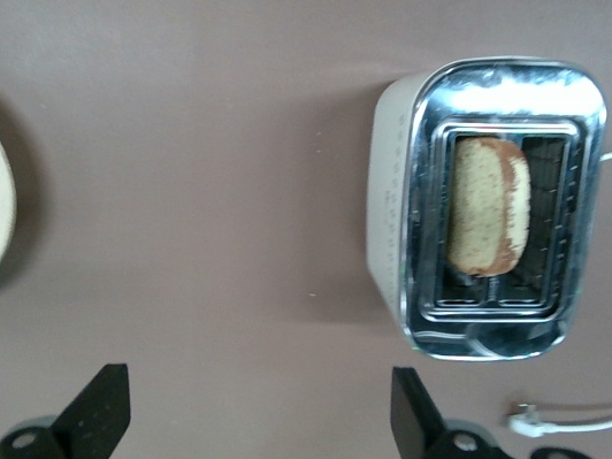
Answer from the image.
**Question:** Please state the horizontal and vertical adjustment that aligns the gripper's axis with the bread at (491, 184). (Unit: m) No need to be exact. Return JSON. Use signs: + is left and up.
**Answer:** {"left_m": -0.15, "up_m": 0.06}

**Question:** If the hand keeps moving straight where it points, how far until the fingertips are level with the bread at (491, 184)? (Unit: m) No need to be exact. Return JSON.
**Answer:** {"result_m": 0.16}

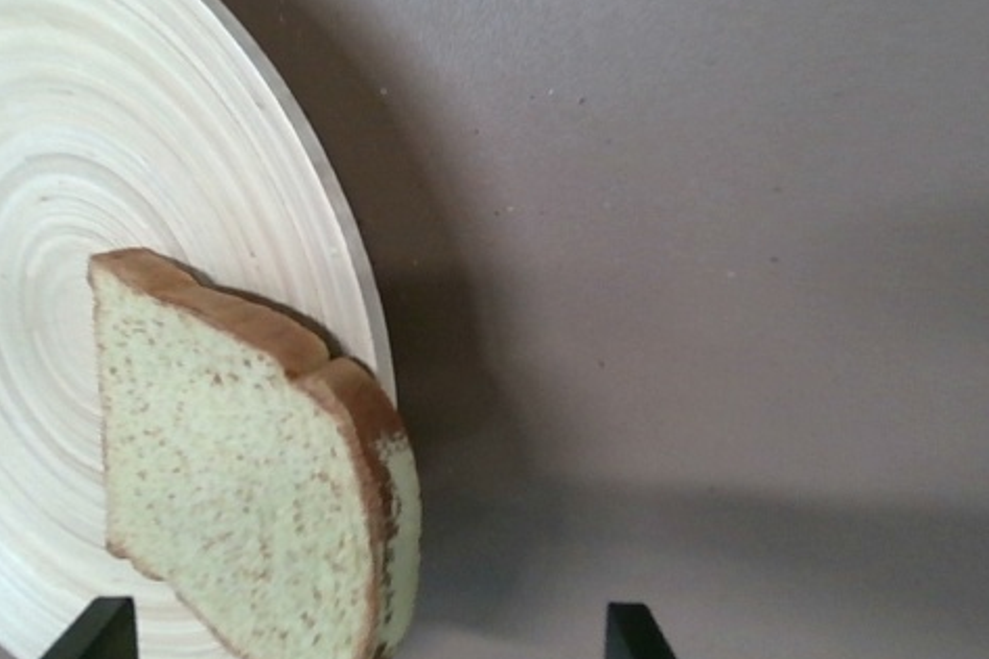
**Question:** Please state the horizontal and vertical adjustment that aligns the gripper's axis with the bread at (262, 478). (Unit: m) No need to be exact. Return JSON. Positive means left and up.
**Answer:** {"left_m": 0.04, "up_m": 0.01}

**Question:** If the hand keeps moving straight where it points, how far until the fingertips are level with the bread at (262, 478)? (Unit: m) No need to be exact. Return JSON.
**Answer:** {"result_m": 0.07}

